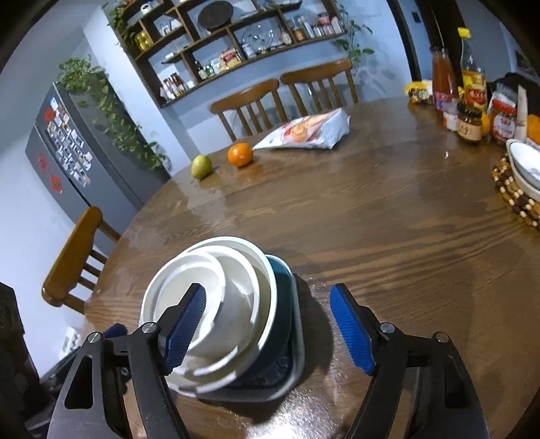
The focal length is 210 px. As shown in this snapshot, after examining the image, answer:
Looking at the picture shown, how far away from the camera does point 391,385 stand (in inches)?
1.71

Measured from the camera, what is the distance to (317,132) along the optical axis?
348 millimetres

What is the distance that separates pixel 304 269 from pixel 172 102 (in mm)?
1426

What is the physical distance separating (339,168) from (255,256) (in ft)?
0.79

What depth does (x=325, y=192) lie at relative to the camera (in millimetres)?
294

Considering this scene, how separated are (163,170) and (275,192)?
1.39 metres

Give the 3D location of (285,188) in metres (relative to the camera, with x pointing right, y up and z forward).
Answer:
(0.028, 0.070, 0.339)

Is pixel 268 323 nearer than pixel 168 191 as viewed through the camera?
Yes

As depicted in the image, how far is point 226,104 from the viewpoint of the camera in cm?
105.5

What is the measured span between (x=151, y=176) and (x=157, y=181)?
6.8 cm

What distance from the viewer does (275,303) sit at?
126 millimetres

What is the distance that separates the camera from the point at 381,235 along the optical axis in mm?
206

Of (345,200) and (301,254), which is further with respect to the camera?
(345,200)

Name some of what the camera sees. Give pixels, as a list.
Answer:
- beaded mat (511, 192)
- blue dish (284, 324)

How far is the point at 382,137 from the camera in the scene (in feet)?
1.12

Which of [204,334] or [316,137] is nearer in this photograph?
[204,334]

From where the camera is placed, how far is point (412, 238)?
185mm

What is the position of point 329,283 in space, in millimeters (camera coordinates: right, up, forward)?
(60, -51, 196)
